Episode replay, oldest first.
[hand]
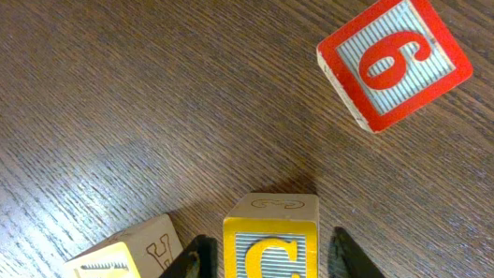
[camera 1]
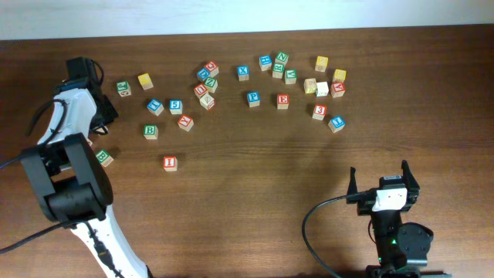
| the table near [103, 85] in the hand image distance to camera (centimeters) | 13.8 |
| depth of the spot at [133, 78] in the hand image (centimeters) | 13.4 |
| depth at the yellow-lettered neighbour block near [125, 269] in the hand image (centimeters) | 10.7 |
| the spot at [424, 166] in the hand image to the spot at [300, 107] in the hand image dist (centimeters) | 5.0 |
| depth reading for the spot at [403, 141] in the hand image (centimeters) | 10.8 |
